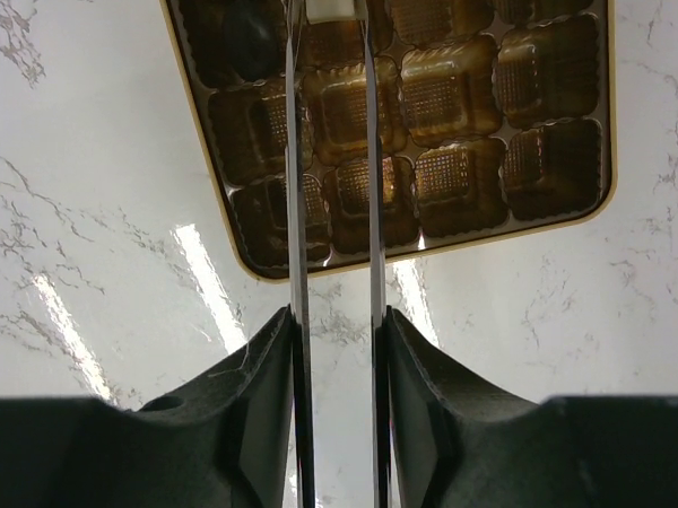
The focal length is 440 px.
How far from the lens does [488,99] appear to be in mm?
198

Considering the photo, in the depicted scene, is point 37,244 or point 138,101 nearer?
point 138,101

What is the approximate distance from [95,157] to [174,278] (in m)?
0.082

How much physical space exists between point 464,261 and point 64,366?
0.880 ft

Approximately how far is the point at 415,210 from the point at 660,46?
166 mm

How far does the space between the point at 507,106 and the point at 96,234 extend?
0.778ft

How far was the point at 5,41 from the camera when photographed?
233mm

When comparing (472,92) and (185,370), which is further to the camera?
(185,370)

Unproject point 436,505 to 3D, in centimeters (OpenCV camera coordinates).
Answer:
(1.6, 4.1, 7.1)

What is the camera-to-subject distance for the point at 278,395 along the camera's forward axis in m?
0.106

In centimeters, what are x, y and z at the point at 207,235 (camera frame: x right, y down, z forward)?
(-7.9, -1.1, 26.5)

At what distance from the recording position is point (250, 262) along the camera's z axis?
215mm

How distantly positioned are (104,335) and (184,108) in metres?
0.154

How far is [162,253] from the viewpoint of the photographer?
0.879 ft

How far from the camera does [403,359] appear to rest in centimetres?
10.1

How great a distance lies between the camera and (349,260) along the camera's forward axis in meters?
0.211

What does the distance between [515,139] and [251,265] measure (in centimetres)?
13.8

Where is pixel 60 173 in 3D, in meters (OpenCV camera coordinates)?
(-0.160, -0.046, 0.253)

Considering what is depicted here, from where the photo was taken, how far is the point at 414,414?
0.085m

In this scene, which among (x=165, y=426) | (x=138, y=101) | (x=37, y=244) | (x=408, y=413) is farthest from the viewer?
(x=37, y=244)

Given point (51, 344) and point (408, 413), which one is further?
point (51, 344)

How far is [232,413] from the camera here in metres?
0.067

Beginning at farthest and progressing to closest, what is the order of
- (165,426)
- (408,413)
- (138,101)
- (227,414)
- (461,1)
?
(138,101), (461,1), (408,413), (227,414), (165,426)
